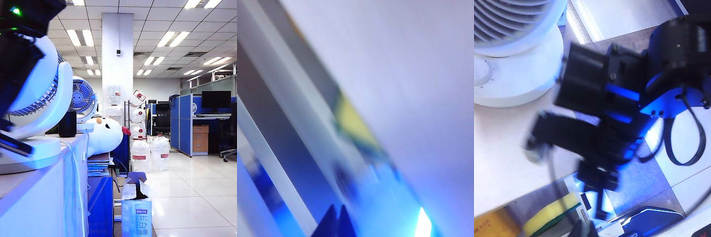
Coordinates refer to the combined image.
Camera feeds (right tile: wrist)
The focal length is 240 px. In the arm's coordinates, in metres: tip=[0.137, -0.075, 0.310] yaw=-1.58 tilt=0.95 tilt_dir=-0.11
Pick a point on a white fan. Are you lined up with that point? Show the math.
White fan: at (502, 50)
Where the gripper would land if lowered vertically: (570, 235)
Error right in the picture ≈ -0.099 m
Error up in the picture ≈ 0.191 m
Picture right, in the arm's axes = (cos(yaw), sin(yaw)) = (cos(-1.58), sin(-1.58)) = (-0.009, -1.000)
Picture up, in the arm's axes = (-sin(yaw), cos(yaw)) = (1.000, -0.009)
Move = error right * picture right + error up * picture up = -0.099 * (-0.009, -1.000) + 0.191 * (1.000, -0.009) = (0.192, 0.097) m
Target = tip + move = (0.137, -0.075) + (0.192, 0.097) = (0.329, 0.022) m
Length of the move = sqrt(0.192^2 + 0.097^2) = 0.215 m
Lined up (within 0.02 m)? 0.215 >= 0.02, so no
